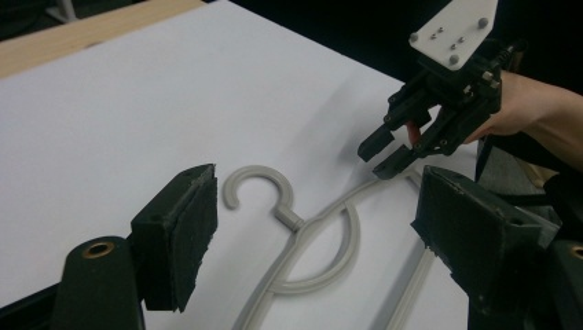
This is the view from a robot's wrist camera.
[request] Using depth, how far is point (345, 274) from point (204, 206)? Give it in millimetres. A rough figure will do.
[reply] Around 196 millimeters, point to point.
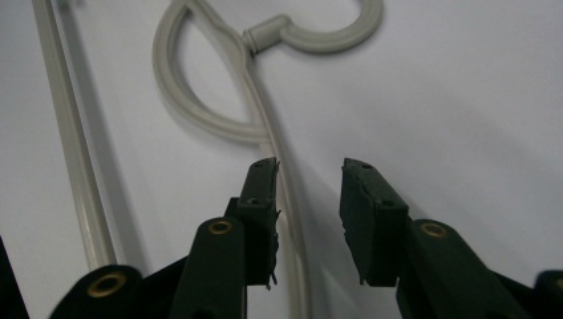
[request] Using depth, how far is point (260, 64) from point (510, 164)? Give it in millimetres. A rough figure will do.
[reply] Around 131 millimeters, point to point.
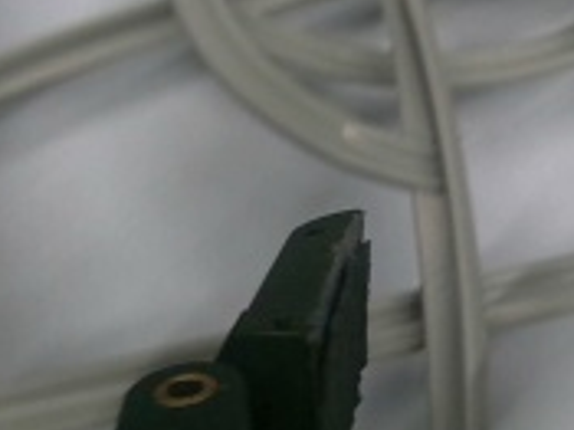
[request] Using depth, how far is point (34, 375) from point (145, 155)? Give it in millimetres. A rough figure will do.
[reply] Around 53 millimeters, point to point.
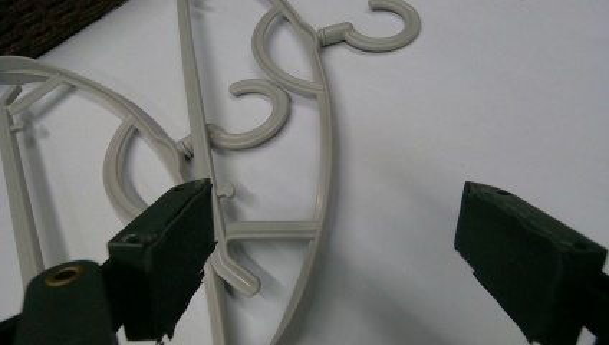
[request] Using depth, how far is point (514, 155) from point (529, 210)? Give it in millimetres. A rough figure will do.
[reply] Around 121 millimeters, point to point.
